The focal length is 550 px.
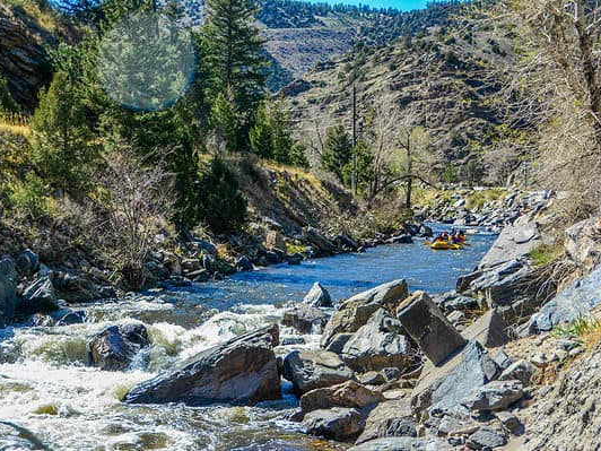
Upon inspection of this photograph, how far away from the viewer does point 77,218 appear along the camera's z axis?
19.3 meters

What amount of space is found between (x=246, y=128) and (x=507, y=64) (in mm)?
40990

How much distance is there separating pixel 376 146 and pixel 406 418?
43.2 metres

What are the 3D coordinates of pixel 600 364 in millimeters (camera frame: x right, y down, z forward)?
(2214, 1026, 4091)

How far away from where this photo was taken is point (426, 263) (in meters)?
23.8

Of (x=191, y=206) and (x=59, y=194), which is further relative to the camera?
(x=191, y=206)

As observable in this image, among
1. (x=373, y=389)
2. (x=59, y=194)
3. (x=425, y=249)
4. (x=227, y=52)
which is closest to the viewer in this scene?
(x=373, y=389)

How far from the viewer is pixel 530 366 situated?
18.1 ft

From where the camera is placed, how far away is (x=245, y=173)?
35.8m

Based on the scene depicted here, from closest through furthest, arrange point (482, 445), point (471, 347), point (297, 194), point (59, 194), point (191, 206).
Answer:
point (482, 445), point (471, 347), point (59, 194), point (191, 206), point (297, 194)

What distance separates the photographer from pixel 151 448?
6.75m

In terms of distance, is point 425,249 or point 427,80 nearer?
point 427,80

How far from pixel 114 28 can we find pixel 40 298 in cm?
1769

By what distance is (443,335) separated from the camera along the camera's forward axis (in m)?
7.24

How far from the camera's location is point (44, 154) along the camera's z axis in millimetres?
20945

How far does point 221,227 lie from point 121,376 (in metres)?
17.2

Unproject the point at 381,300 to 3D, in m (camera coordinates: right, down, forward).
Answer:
(1.63, 1.50, 11.16)

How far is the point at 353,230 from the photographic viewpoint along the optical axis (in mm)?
35389

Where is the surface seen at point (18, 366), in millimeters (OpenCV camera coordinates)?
(-5133, 2572, 10049)

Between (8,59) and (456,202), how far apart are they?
166ft

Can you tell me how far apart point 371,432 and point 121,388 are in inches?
167

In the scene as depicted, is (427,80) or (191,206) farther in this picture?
(191,206)

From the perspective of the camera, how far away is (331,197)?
40760mm
